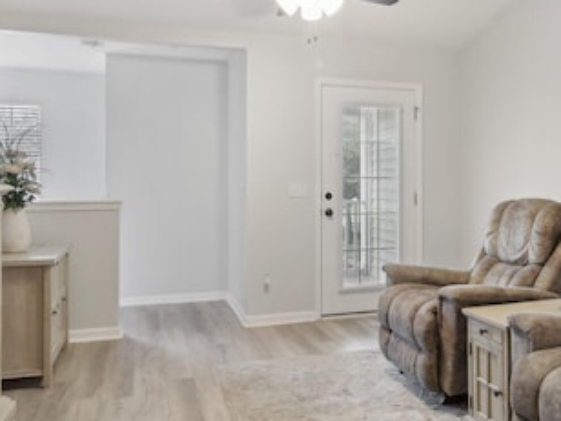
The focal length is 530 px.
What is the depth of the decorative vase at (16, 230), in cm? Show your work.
Edge pixels: (16, 208), (16, 252)
True span ≈ 28.8 cm
Span in pixels = 252 − 208 = 44 px
Depth = focal length × true span / span in pixels = 530 × 28.8 / 44 = 346.9 cm
